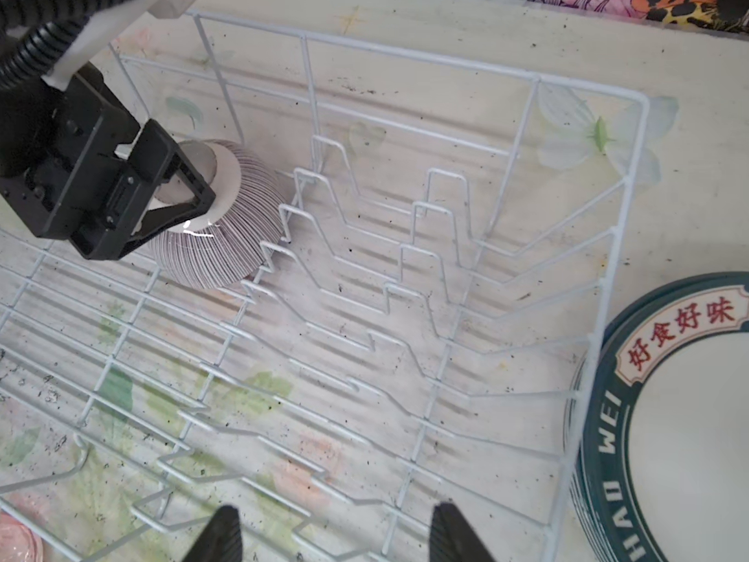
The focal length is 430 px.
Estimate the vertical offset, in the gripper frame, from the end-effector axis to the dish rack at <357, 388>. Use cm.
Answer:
Shift 11.5 centimeters down.
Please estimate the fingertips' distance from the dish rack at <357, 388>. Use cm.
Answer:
It's 21.5 centimeters.
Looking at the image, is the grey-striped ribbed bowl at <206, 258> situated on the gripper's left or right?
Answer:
Easy: left.
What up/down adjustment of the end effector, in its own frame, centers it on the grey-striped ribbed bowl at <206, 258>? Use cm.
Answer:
The gripper should go 3.6 centimeters down.
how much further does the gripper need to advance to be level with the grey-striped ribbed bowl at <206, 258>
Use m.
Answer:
I'd say 0.214 meters.
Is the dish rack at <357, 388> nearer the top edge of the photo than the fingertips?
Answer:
Yes.
